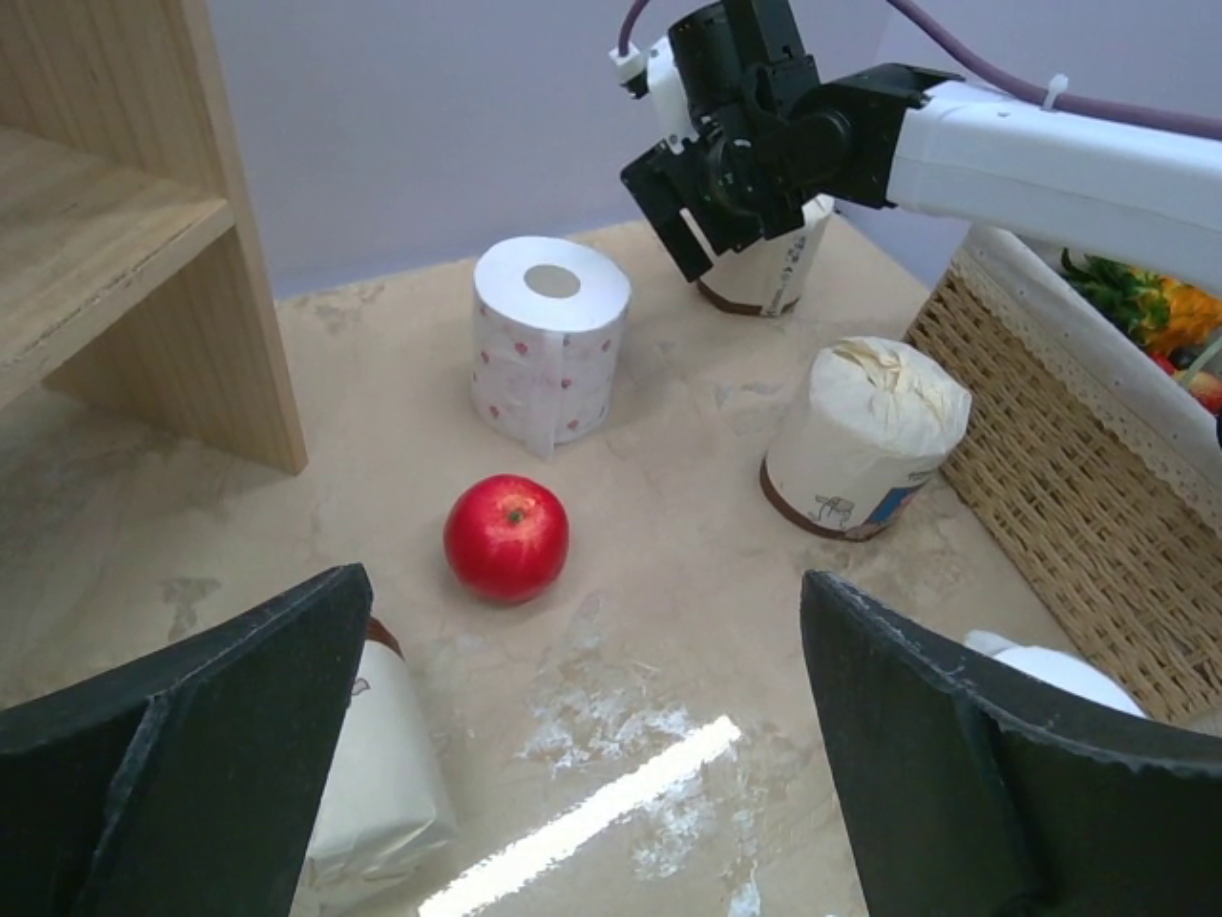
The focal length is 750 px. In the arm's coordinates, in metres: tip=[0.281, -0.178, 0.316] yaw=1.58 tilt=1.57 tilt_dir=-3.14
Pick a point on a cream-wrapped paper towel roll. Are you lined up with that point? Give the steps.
Cream-wrapped paper towel roll: pixel (875, 421)
Going straight down, the gripper lands at: (509, 909)
Gap right in the picture ≈ 0.205 m
Gap up in the picture ≈ 0.257 m
Picture right, in the arm's axes = (cos(yaw), sin(yaw)) = (cos(1.58), sin(1.58)) = (-0.009, 1.000)
Picture up, in the arm's axes = (-sin(yaw), cos(yaw)) = (-1.000, -0.009)
Move = gap right · picture right + gap up · picture up = 0.205 · (-0.009, 1.000) + 0.257 · (-1.000, -0.009) = (-0.259, 0.203) m
New position = tip + move = (0.281, -0.178) + (-0.259, 0.203) = (0.022, 0.025) m
Length of the move = √((-0.259)² + 0.203²) = 0.329 m
Lined up (within 0.02 m)? 0.329 ≥ 0.02, so no
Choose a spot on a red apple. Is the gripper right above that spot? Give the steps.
Red apple: pixel (506, 526)
Going straight down, the gripper lands at: (509, 909)
Gap right in the picture ≈ -0.021 m
Gap up in the picture ≈ 0.182 m
Picture right, in the arm's axes = (cos(yaw), sin(yaw)) = (cos(1.58), sin(1.58)) = (-0.009, 1.000)
Picture up, in the arm's axes = (-sin(yaw), cos(yaw)) = (-1.000, -0.009)
Move = gap right · picture right + gap up · picture up = -0.021 · (-0.009, 1.000) + 0.182 · (-1.000, -0.009) = (-0.182, -0.023) m
New position = tip + move = (0.281, -0.178) + (-0.182, -0.023) = (0.099, -0.201) m
Length of the move = √((-0.182)² + (-0.023)²) = 0.183 m
Lined up (within 0.02 m)? 0.183 ≥ 0.02, so no
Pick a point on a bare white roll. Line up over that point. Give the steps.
Bare white roll: pixel (554, 297)
Going straight down, the gripper lands at: (509, 909)
Gap right in the picture ≈ -0.006 m, ignoring height (the point only appears right of the landing spot because of the viewpoint)
Gap up in the picture ≈ 0.362 m
Picture right, in the arm's axes = (cos(yaw), sin(yaw)) = (cos(1.58), sin(1.58)) = (-0.009, 1.000)
Picture up, in the arm's axes = (-sin(yaw), cos(yaw)) = (-1.000, -0.009)
Move = gap right · picture right + gap up · picture up = -0.006 · (-0.009, 1.000) + 0.362 · (-1.000, -0.009) = (-0.362, -0.009) m
New position = tip + move = (0.281, -0.178) + (-0.362, -0.009) = (-0.081, -0.187) m
Length of the move = √((-0.362)² + (-0.009)²) = 0.362 m
Lined up before moving (within 0.02 m)? 0.362 ≥ 0.02, so no
